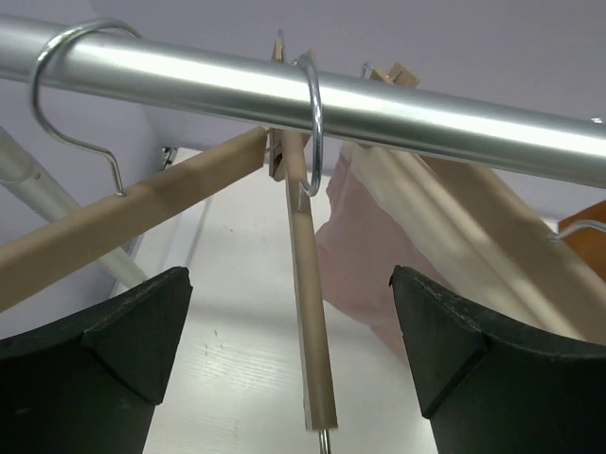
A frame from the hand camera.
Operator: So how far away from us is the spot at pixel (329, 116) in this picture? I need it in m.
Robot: 0.116 metres or so.
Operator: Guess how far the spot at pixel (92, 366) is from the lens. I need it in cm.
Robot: It's 8.2 centimetres away.
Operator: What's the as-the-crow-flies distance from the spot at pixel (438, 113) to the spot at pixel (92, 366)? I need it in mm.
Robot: It's about 117 millimetres.
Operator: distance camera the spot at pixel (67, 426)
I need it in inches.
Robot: The camera is 2.9 inches from the spot at pixel (67, 426).
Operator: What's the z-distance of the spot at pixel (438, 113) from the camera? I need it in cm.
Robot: The depth is 11.5 centimetres.
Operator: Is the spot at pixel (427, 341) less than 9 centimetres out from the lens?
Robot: no
